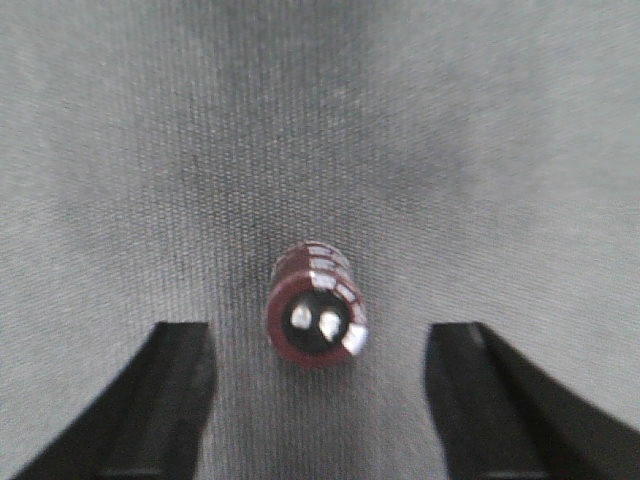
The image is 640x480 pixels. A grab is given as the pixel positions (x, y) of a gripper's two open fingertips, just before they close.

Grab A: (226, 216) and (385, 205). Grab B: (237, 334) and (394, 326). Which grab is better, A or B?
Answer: B

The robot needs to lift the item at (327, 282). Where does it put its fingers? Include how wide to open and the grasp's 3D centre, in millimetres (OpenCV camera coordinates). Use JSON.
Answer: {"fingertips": [[237, 302], [390, 288]], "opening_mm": 47, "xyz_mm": [-1, 22, 152]}

